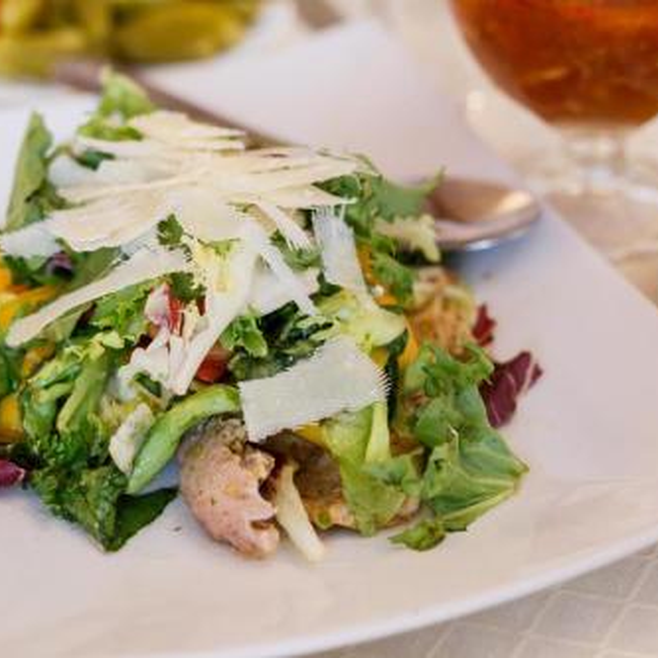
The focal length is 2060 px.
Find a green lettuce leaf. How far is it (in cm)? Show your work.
Position in the image: (457, 437)
Endpoints: (433, 346), (477, 516)
Apparent size = sqrt((477 - 433)^2 + (516 - 346)^2) = 176 px
True size: about 4.7 cm
Distance = focal length * true size / apparent size = 2060 * 4.7 / 176 = 55.0 cm
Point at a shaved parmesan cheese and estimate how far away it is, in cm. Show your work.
Position in the image: (99, 289)
Endpoints: (6, 336), (180, 253)
Apparent size = sqrt((180 - 6)^2 + (336 - 253)^2) = 193 px
True size: about 5.3 cm
Distance = focal length * true size / apparent size = 2060 * 5.3 / 193 = 56.6 cm
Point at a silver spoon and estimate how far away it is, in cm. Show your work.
Position in the image: (447, 202)
Endpoints: (60, 68), (526, 230)
Apparent size = sqrt((526 - 60)^2 + (230 - 68)^2) = 493 px
True size: about 16.0 cm
Distance = focal length * true size / apparent size = 2060 * 16.0 / 493 = 66.9 cm
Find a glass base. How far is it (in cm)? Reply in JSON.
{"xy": [613, 200], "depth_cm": 72.7}
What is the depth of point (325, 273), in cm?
57.3
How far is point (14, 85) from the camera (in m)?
0.87
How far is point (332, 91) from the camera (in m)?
0.78
